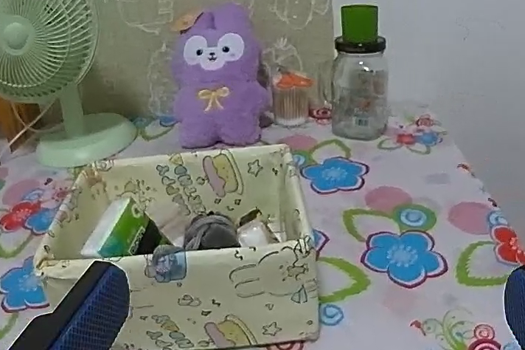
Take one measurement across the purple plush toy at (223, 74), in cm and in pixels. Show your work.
Physical span ≈ 12.8 cm
Opposite edges: (174, 77), (258, 73)
Span in pixels = sqrt((258 - 174)^2 + (77 - 73)^2) = 84 px
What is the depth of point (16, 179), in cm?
57.2
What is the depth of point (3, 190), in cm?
54.0
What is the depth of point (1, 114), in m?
0.716
